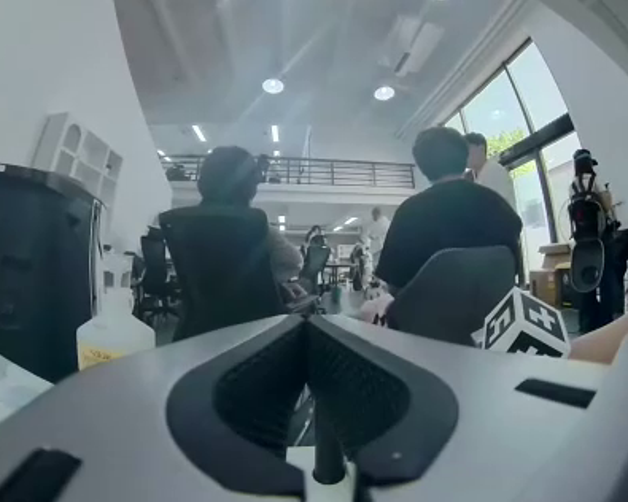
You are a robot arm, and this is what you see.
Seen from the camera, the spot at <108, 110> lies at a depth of 1.8 m.
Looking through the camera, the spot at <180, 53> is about 3.8 m away.
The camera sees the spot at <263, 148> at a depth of 6.4 m.
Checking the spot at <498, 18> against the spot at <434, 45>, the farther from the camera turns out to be the spot at <434, 45>.
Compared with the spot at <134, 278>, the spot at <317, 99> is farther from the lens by 2.7 m.
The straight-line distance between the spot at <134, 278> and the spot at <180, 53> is 5.0 m.
